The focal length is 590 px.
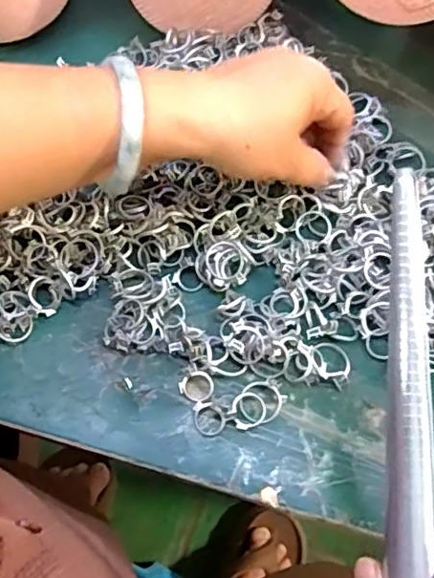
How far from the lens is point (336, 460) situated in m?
0.325

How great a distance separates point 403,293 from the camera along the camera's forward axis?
263 millimetres

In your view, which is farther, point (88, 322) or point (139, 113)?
point (88, 322)

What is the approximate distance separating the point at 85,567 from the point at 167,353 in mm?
122

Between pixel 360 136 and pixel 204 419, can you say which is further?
pixel 360 136

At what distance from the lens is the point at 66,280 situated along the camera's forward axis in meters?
0.347

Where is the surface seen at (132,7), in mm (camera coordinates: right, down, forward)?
(-65, -216, 441)

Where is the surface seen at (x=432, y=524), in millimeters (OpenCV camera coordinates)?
(92, 102, 262)

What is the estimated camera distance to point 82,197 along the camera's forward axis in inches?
14.77

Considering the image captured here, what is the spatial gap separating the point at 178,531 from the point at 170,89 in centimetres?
85.1

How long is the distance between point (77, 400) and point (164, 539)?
727 mm

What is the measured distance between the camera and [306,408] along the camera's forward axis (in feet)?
1.097

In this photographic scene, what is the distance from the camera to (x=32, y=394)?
0.334m

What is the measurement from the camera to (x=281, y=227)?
0.371 m

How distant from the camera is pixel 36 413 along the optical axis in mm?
331

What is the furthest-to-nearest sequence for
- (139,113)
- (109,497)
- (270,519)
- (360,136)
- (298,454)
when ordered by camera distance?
(270,519)
(109,497)
(360,136)
(298,454)
(139,113)

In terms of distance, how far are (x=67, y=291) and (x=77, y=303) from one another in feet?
0.034

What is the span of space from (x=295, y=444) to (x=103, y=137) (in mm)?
192

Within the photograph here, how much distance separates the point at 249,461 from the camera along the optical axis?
0.321 meters

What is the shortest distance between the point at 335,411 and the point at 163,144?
0.569 feet

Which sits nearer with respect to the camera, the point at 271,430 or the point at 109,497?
the point at 271,430

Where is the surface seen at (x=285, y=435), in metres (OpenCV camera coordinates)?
(0.037, 0.080, 0.329)

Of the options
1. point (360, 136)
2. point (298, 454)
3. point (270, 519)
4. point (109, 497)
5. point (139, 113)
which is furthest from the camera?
point (270, 519)
